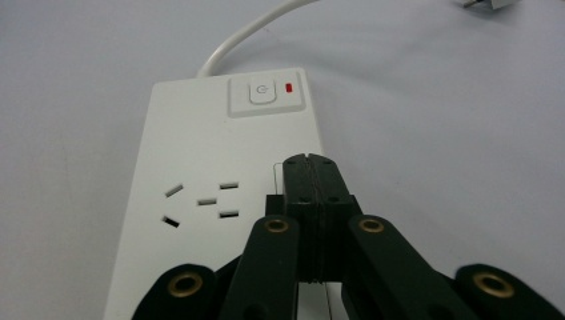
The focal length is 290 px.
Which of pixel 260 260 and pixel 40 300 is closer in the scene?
pixel 260 260

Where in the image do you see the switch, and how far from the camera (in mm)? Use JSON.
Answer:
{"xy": [261, 94], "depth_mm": 145}

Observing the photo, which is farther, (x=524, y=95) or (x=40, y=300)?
(x=524, y=95)

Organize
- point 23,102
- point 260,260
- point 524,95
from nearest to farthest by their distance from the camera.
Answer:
point 260,260 → point 524,95 → point 23,102

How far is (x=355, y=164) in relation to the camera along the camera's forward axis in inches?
5.93

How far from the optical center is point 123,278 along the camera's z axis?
0.10 m

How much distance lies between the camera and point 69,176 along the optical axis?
0.513ft

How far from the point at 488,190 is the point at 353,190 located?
0.210ft

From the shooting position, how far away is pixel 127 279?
102mm

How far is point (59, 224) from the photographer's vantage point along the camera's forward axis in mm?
141

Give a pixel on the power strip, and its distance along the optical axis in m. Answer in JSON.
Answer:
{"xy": [200, 154], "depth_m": 0.130}

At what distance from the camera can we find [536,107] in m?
0.16

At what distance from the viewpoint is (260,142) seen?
131 millimetres

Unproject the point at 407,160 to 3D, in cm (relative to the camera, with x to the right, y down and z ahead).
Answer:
(6.5, 0.0, 15.0)

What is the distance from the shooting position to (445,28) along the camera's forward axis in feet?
0.68

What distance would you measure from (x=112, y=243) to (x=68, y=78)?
0.455ft

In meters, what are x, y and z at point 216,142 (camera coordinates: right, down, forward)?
(-0.030, -0.008, 0.133)

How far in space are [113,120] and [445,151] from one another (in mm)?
192

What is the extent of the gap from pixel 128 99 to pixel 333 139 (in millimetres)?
134
